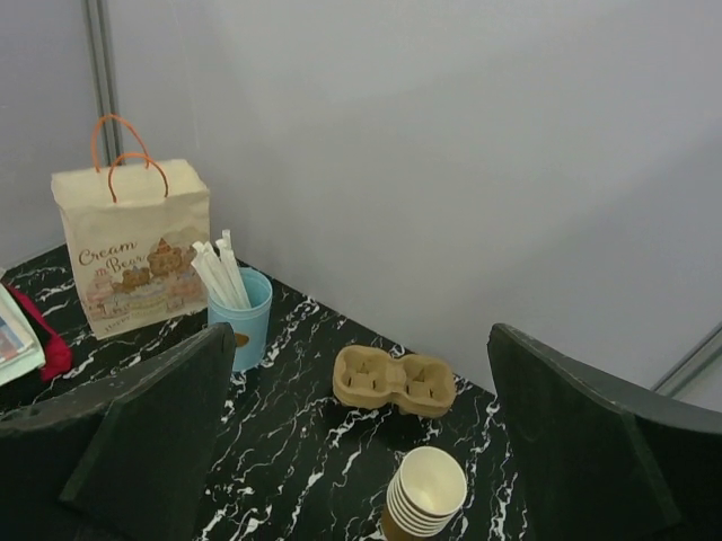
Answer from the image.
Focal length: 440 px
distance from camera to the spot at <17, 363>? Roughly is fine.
26 inches from the camera.
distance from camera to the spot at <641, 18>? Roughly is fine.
20 inches from the camera.
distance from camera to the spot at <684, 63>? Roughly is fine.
20 inches from the camera.
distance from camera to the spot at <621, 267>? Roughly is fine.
26 inches from the camera.
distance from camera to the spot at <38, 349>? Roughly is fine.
26 inches from the camera.
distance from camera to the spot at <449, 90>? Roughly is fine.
25 inches from the camera.
